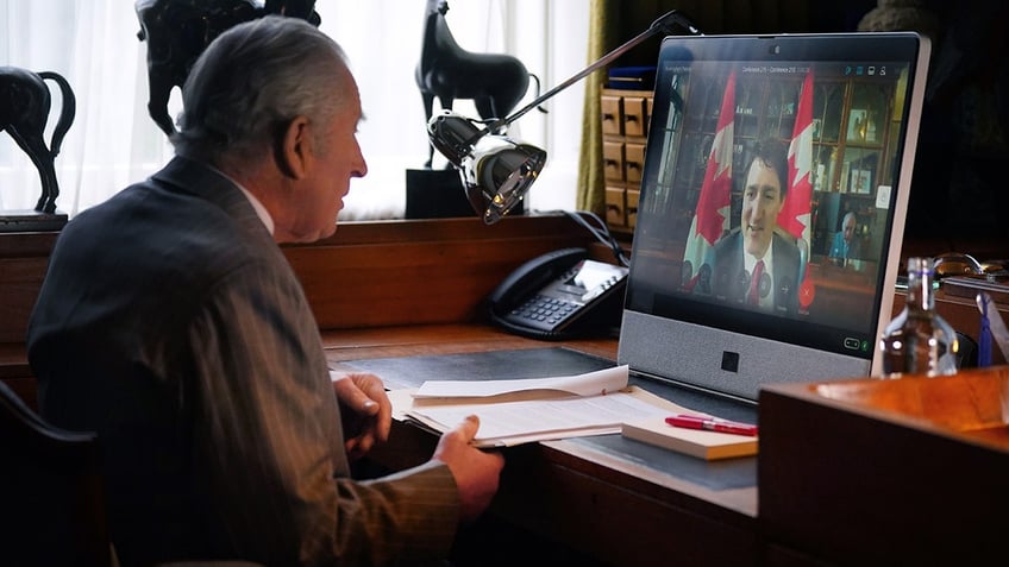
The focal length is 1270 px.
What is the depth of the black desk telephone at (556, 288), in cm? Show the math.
Edge pixels: (486, 298), (624, 297)
True size across the view ≈ 24.4 cm
Size in the image = sqrt((624 - 486)^2 + (298 - 297)^2) = 138 px
Distance = focal length * true size / size in the image = 1270 * 24.4 / 138 = 224.6 cm
